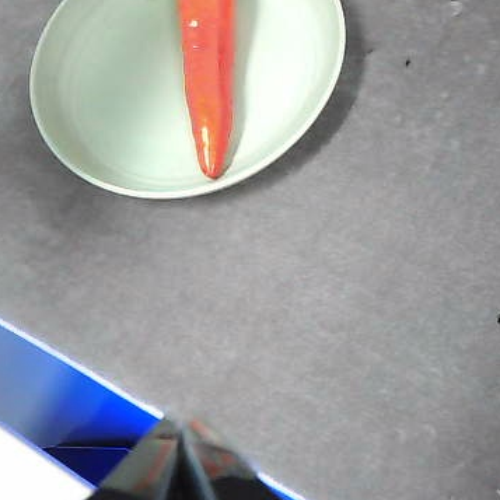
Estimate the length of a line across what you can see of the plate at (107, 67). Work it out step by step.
Actual span ≈ 19.1 cm
Opposite edges: (30, 86), (334, 86)
Span in pixels = 334 − 30 = 304 px
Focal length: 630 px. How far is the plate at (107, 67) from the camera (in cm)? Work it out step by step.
Distance = focal length × actual span ÷ span in pixels = 630 × 19.1 ÷ 304 = 39.6 cm
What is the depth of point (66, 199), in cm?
40.3
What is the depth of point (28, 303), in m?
0.386
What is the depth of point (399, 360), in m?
0.325
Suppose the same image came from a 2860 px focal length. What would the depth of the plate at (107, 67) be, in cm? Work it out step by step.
Distance = focal length × actual span ÷ span in pixels = 2860 × 19.1 ÷ 304 = 179.7 cm
